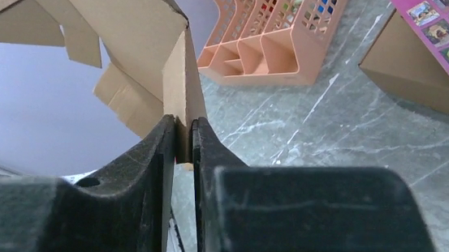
**If a curtain were drawn across the photo starting from the left edge, would the pink booklet be hidden before the centre is?
A: no B: yes**
A

**If this image were projected onto a see-through screen, is the pink booklet on the right or left for viewers on the projector's side?
A: right B: left**
A

**Suppose the box seen at <398, 61> and a cup placed at the exact middle of the image trade positions. Which way does the cup travel, right or left?
A: right B: left**
A

